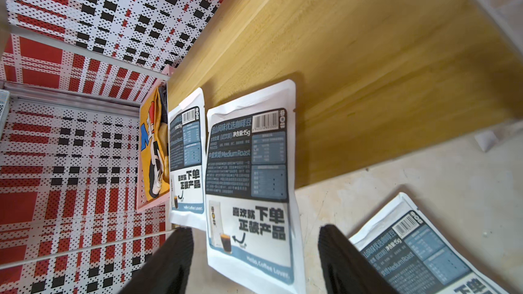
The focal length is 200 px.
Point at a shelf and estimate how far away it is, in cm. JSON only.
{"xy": [369, 57], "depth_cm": 11.1}
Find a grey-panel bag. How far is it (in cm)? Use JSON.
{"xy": [249, 193], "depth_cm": 14.3}
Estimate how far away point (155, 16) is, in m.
0.488
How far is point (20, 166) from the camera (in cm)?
52.7
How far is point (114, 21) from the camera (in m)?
0.474
